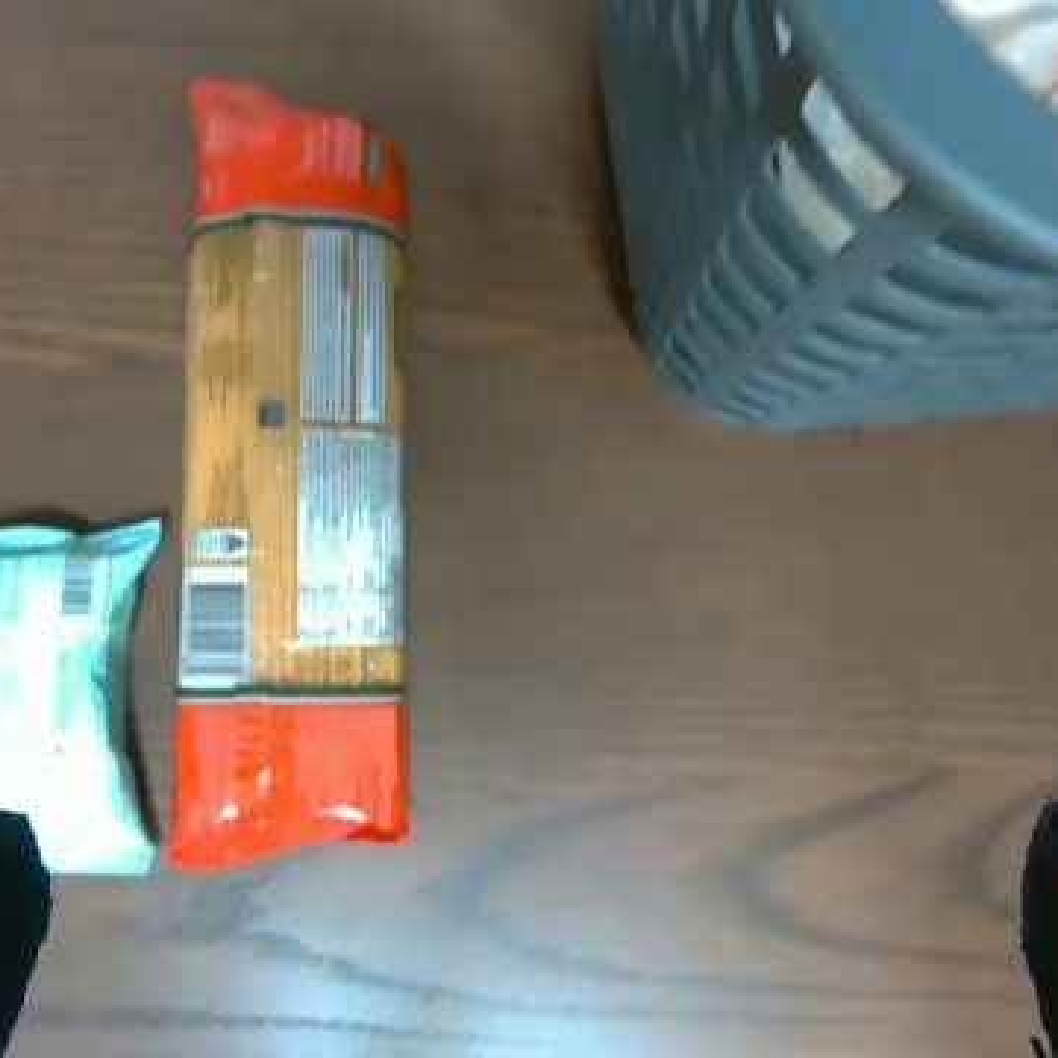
Input: Which horizontal direction does the teal packet located at (39, 583) take toward the orange-ended packet located at (289, 706) in this image, right or left?
A: right B: left
Output: A: right
Input: Quick one: the orange-ended packet located at (289, 706) narrower than 20 cm?
A: No B: Yes
Output: B: Yes
